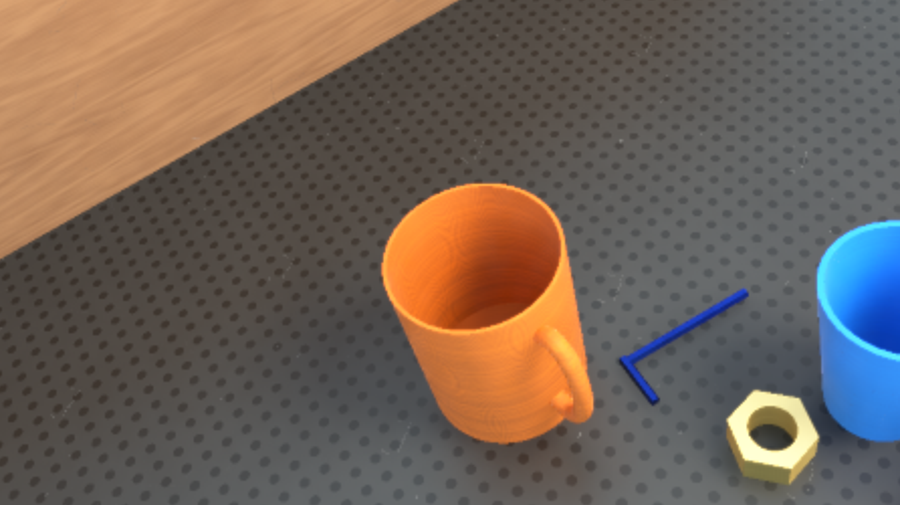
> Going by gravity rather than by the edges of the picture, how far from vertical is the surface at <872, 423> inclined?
7°.
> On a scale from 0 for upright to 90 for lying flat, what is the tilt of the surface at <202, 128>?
1°.
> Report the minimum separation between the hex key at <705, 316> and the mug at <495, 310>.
1.8 cm.
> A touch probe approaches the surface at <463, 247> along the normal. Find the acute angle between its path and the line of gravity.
90°.
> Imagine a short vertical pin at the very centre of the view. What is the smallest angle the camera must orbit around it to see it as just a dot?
39°.
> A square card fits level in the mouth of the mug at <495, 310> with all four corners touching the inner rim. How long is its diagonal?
8.6 cm.
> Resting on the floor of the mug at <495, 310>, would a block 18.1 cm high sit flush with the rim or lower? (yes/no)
No.
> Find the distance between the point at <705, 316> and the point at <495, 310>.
12.3 cm.
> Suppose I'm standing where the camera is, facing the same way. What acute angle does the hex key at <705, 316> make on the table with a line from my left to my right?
27°.
